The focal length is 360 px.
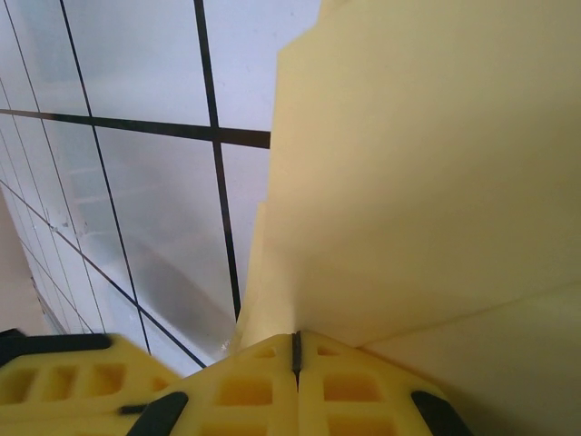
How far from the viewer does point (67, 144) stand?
0.669 ft

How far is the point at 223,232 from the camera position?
0.108m

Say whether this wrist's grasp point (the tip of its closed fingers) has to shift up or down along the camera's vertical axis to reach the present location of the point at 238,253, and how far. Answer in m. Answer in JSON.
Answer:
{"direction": "up", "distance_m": 0.025}

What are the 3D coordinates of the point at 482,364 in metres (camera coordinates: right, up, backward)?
(0.033, -0.024, -0.060)

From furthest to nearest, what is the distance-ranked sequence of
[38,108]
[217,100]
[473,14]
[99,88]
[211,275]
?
[38,108], [99,88], [211,275], [217,100], [473,14]

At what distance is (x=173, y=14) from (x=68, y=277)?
331mm

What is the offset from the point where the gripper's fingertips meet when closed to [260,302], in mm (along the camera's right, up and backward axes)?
(-11, 11, -9)

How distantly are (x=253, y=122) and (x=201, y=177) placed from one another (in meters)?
0.032

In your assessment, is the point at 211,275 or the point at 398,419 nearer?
the point at 398,419

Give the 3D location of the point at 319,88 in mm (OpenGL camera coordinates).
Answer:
(5, 25, -67)

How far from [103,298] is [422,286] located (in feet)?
0.843

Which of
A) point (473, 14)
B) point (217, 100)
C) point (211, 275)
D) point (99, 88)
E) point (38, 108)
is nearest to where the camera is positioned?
point (473, 14)

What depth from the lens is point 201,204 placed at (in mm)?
113

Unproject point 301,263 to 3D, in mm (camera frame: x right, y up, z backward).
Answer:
(3, -10, -84)

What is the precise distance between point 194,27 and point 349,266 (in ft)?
0.226

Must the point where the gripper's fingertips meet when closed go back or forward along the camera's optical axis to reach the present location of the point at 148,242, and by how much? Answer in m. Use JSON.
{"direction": "forward", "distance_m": 0.064}

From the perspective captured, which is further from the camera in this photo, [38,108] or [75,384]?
[38,108]

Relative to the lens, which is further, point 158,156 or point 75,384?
point 158,156

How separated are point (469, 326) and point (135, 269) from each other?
6.44 inches

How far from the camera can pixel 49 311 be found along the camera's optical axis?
591 mm

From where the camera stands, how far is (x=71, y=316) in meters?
0.417

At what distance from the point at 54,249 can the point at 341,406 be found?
0.380 metres

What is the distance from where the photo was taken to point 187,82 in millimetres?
98

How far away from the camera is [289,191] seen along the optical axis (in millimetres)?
81

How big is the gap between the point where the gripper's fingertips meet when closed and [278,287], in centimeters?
1.8

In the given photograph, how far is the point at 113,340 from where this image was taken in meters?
0.111

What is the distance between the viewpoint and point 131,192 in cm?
15.4
